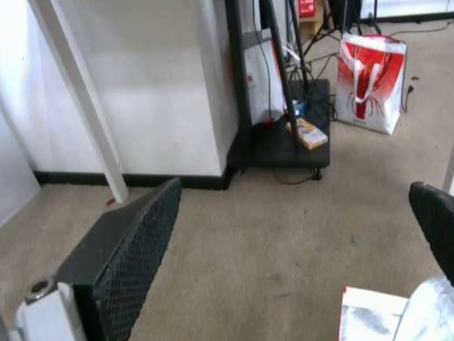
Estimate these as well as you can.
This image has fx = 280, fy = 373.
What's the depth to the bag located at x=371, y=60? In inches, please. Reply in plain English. Seen from the camera, the bag located at x=371, y=60 lies at a depth of 46 inches.
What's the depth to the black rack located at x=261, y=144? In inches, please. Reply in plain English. Seen from the camera, the black rack located at x=261, y=144 lies at a depth of 45 inches.
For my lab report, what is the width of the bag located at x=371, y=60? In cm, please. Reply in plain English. The real-world width of the bag located at x=371, y=60 is close to 28 centimeters.
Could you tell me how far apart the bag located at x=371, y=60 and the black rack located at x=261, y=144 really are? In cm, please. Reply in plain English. The segment joining the bag located at x=371, y=60 and the black rack located at x=261, y=144 has a length of 54 centimeters.
